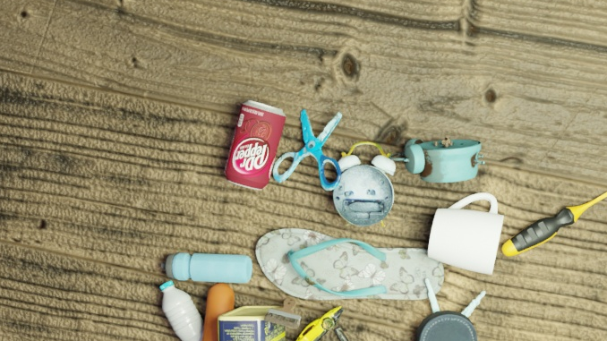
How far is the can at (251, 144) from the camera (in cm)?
113.3
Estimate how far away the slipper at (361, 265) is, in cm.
114.2
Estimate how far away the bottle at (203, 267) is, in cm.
117.7
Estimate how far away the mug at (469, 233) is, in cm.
110.4
